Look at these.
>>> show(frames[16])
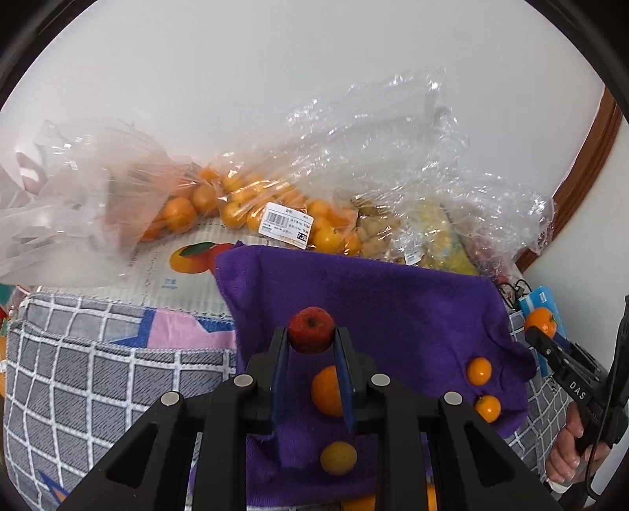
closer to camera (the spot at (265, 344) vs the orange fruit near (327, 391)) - the orange fruit near (327, 391)
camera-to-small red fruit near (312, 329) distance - 11.5 centimeters
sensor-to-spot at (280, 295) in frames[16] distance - 21.6 centimeters
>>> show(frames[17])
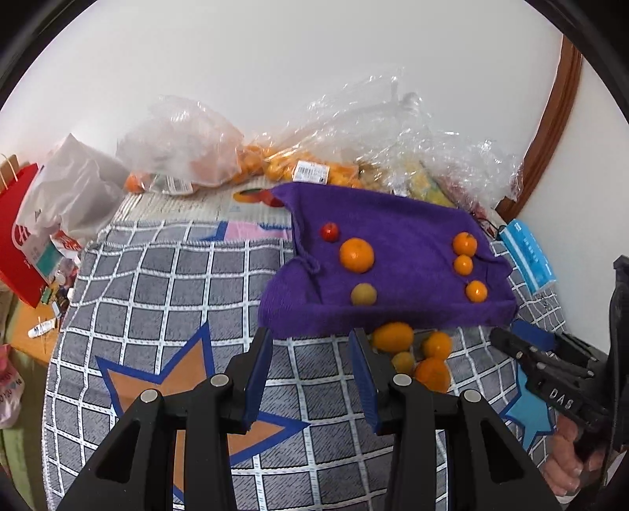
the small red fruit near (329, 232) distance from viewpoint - 29.7 centimeters
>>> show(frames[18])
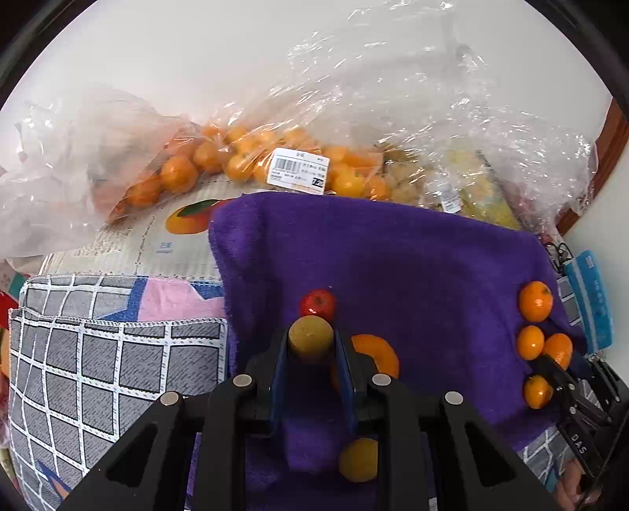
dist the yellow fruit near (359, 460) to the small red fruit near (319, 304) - 9.6 centimeters
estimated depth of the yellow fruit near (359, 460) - 9.7 centimeters
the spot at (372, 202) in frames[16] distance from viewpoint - 28.7 centimeters
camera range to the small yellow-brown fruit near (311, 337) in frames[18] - 10.9 centimeters
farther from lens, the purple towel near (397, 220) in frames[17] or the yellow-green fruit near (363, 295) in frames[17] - the purple towel
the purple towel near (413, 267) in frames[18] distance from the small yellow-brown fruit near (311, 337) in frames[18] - 12.4 centimeters
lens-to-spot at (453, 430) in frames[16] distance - 4.8 centimeters
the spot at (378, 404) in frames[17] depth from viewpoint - 7.0 centimeters
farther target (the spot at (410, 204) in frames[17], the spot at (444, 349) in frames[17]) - the spot at (410, 204) in frames[17]
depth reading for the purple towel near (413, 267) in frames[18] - 19.1 centimeters
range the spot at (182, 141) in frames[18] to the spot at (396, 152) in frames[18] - 22.9 centimeters
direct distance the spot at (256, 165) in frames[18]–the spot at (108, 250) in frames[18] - 16.7 centimeters
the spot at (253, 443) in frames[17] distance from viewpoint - 15.3 centimeters
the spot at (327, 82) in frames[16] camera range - 21.5 centimeters
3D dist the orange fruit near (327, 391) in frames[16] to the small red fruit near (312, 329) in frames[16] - 7.2 centimeters
